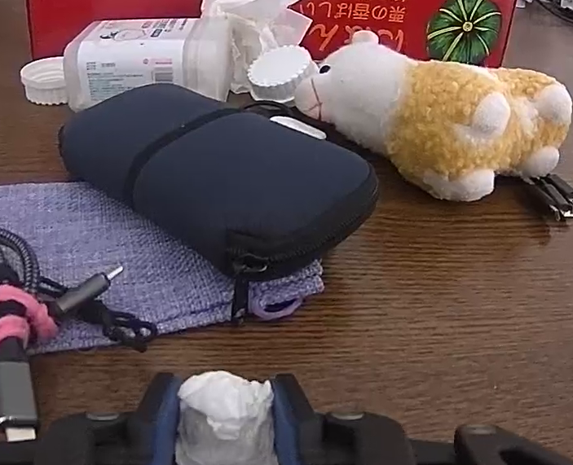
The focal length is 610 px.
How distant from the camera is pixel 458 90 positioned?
0.249m

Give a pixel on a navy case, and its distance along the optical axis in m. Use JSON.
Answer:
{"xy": [223, 175], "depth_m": 0.208}

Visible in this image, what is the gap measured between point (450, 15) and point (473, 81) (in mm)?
164

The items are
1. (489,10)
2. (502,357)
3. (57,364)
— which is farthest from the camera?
(489,10)

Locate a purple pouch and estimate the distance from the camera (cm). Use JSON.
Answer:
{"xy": [53, 264], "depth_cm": 21.1}

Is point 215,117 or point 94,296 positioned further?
point 215,117

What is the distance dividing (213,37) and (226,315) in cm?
16.9

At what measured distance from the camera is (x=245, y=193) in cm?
20.1

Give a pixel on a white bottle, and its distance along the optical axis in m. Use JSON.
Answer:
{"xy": [143, 65], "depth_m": 0.293}

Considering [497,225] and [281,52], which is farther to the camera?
[281,52]

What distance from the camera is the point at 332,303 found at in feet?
0.709

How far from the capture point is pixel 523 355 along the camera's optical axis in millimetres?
203

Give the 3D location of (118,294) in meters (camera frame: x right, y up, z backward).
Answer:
(-0.057, -0.021, -0.201)

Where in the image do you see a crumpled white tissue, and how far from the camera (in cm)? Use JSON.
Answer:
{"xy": [223, 427], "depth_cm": 13.0}

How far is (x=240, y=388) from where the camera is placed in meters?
0.136

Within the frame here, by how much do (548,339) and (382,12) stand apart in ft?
0.821

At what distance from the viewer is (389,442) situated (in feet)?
0.309

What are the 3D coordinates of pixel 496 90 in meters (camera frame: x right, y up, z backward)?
(0.094, 0.062, -0.253)

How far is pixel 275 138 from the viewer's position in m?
0.229

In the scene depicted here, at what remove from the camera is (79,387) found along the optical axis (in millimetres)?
172

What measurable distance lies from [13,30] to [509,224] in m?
0.398

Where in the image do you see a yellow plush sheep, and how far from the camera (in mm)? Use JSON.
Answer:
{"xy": [461, 118], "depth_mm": 247}
